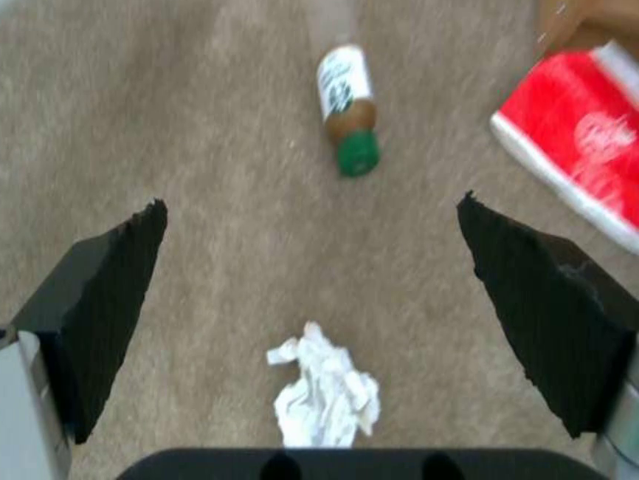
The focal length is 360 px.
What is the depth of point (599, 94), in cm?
35.6
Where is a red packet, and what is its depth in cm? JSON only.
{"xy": [569, 122], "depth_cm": 36.0}
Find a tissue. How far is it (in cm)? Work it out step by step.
Location: (333, 401)
Edge pixels: (281, 391), (373, 378)
Apparent span = sqrt((373 - 281)^2 + (391 - 378)^2) = 93 px
Actual span: about 7.6 cm
Distance from the camera = focal length * actual span / apparent span = 360 * 7.6 / 93 = 29.4 cm
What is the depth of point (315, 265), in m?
0.346
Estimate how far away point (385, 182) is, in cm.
37.0
